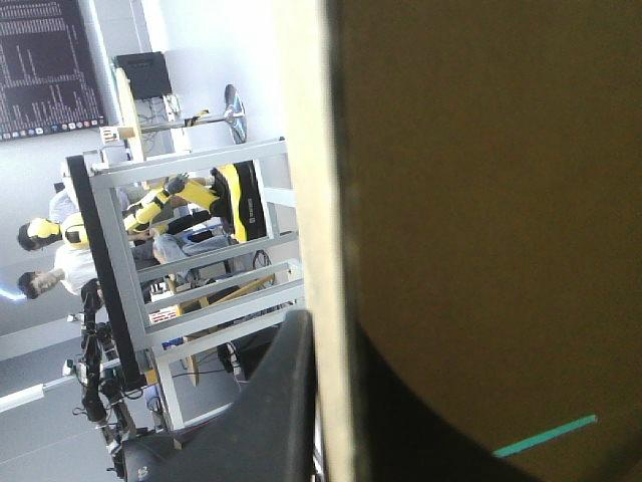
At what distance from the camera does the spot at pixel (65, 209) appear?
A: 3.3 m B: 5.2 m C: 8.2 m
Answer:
A
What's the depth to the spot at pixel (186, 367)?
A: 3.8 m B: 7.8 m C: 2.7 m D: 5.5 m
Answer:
C
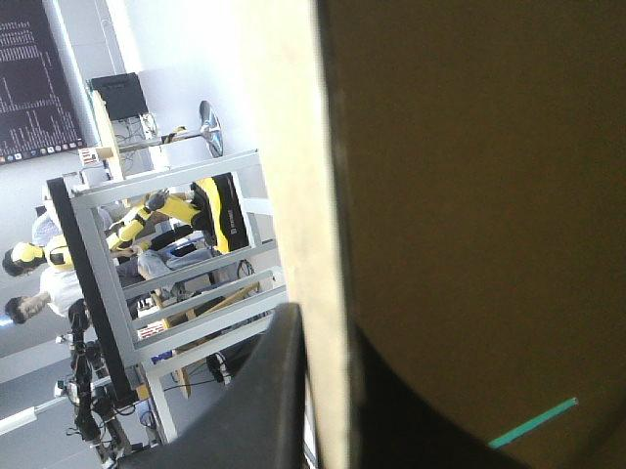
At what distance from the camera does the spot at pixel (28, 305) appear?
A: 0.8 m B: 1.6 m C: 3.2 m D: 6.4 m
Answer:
C
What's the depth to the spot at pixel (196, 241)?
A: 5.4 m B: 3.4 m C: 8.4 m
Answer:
B
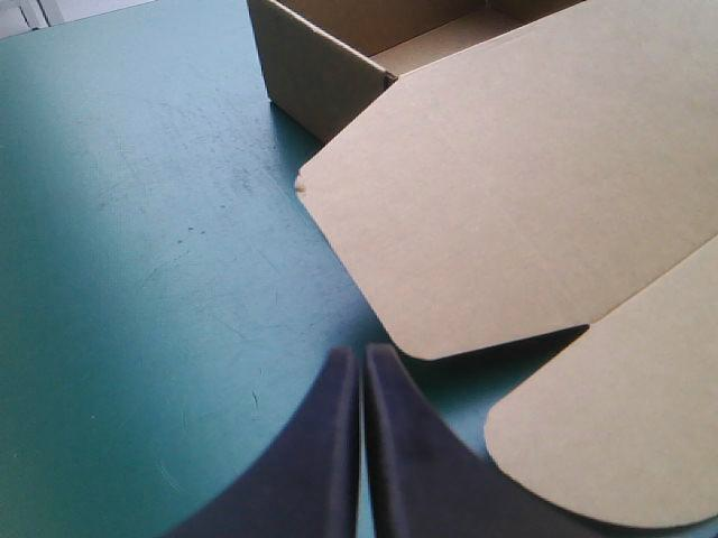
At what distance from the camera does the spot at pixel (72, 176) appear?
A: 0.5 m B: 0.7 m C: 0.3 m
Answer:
A
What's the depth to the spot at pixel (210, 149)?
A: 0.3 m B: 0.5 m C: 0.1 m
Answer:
B
